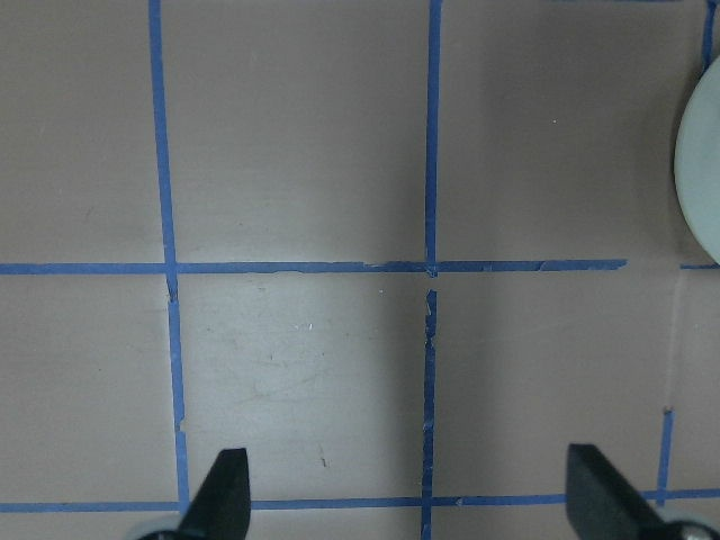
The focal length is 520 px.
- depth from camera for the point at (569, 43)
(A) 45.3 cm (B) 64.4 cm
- (A)
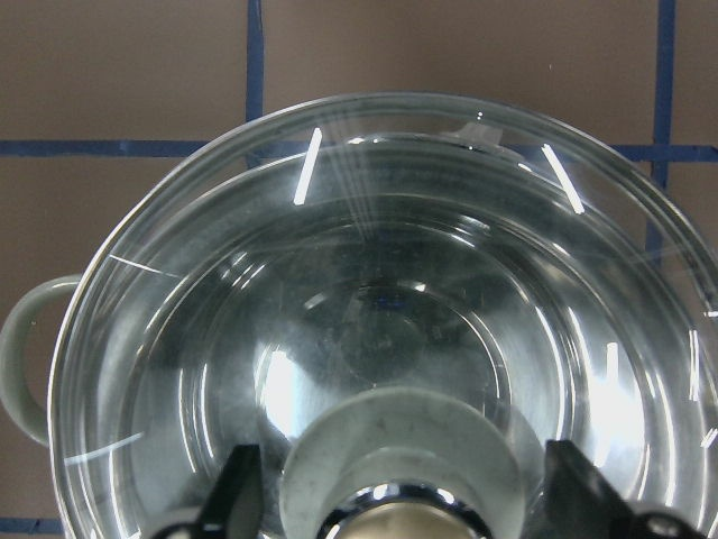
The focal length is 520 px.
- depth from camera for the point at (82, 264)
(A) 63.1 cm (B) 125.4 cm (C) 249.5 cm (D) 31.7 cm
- (D)
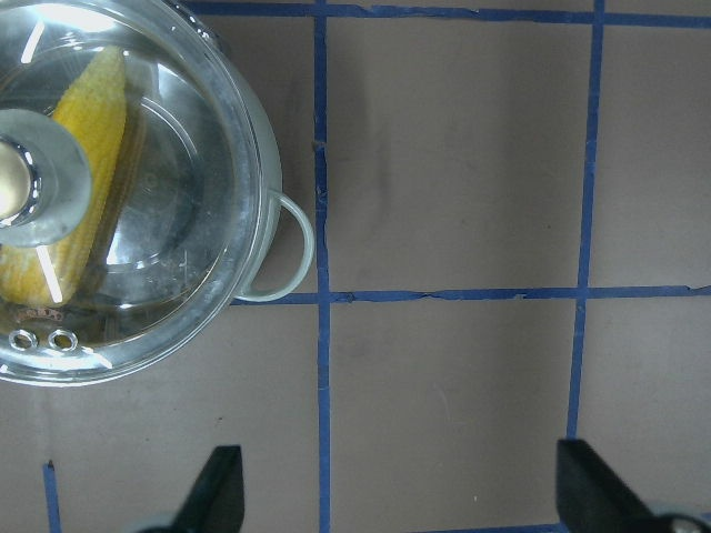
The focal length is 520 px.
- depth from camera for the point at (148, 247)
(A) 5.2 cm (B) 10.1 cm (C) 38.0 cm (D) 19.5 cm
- (C)
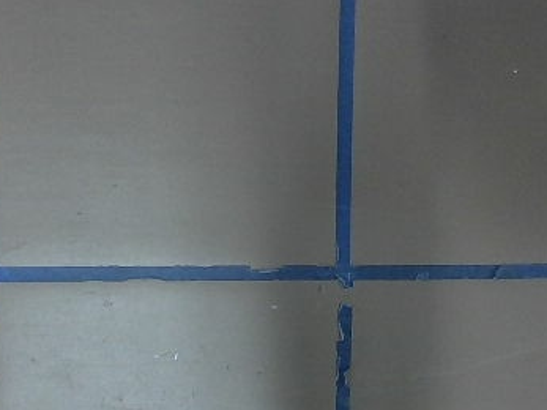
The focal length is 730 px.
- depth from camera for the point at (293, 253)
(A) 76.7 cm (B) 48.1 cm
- (B)
